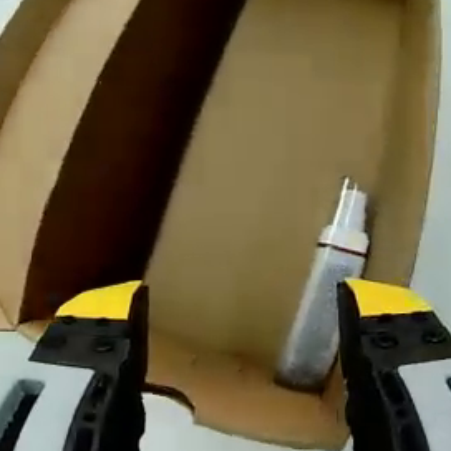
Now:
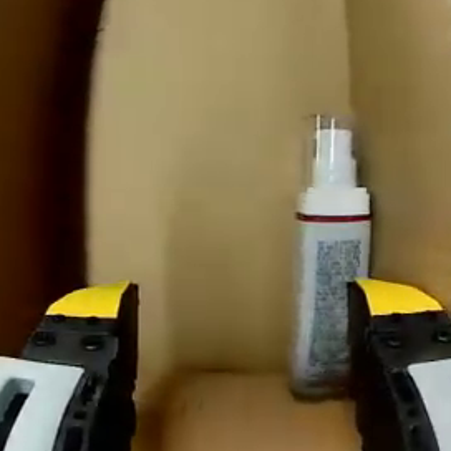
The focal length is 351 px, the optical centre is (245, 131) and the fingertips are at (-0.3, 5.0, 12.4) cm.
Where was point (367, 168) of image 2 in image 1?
[372, 222]
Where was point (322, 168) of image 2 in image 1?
[342, 215]
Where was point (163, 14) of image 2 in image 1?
[259, 83]
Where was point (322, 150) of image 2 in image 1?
[344, 203]
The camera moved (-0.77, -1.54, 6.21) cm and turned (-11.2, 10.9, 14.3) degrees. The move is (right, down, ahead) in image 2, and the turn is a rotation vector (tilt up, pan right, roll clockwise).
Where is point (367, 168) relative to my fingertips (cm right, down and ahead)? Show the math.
Same point in image 1: (372, 222)
Lens distortion: too large to triangulate
Depth by eye ≈ 14.1 cm
Right of the camera ≈ 5.1 cm
Down from the camera ≈ 1.5 cm
Offset = (right, down, depth) − fingertips = (5.1, 1.5, 14.1) − (-0.3, 5.0, 12.4) = (5.4, -3.5, 1.7) cm
Between the fingers? no
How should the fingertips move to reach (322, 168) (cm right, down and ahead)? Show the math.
Same point in image 1: (342, 215)
Lens distortion: too large to triangulate
Depth by eye ≈ 13.4 cm
Right of the camera = (x − centre x) × depth ÷ focal length = (322 − 245) × 13.4 ÷ 351 = 2.9 cm
Down from the camera = (y − centre y) × depth ÷ focal length = (168 − 131) × 13.4 ÷ 351 = 1.4 cm
Offset = (right, down, depth) − fingertips = (2.9, 1.4, 13.4) − (-0.3, 5.0, 12.4) = (3.2, -3.6, 1.0) cm
Between the fingers? no
